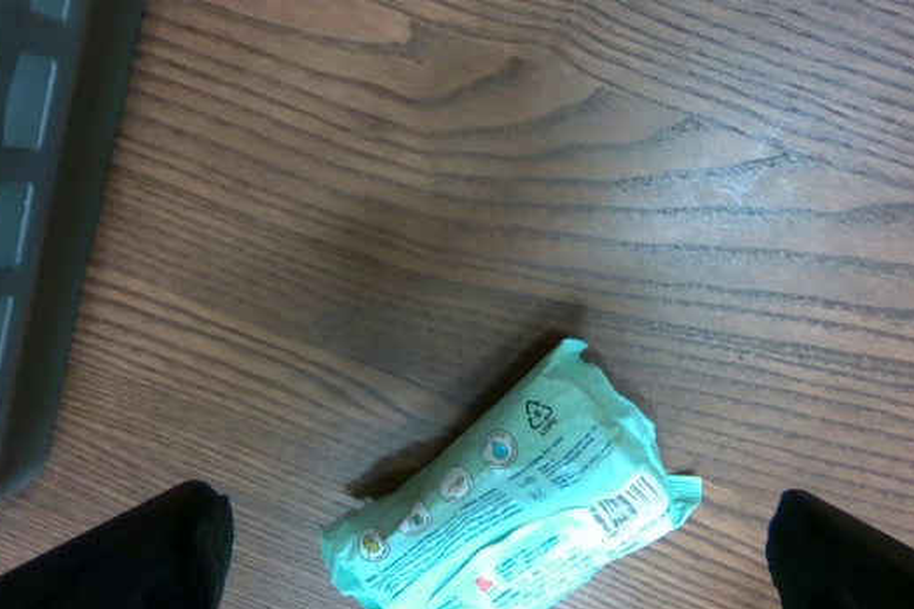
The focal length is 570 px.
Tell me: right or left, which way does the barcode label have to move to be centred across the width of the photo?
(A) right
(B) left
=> (B) left
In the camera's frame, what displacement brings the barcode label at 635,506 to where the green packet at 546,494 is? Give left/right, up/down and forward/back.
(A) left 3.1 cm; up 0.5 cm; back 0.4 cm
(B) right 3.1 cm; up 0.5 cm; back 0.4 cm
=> (A) left 3.1 cm; up 0.5 cm; back 0.4 cm
